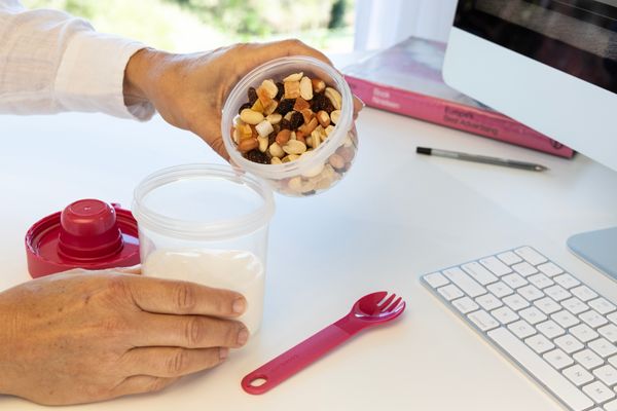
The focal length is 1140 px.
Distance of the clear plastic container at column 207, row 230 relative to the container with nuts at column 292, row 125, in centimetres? My estimate is 16.1 cm.
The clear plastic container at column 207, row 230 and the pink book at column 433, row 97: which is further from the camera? The pink book sits farther back.
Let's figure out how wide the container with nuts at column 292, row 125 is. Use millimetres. Close to 111 mm.
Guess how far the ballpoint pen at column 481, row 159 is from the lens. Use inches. Roughly 44.1 in from the viewpoint.
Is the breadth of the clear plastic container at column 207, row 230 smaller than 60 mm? no
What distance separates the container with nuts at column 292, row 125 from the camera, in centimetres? I'd say 91.8 cm.
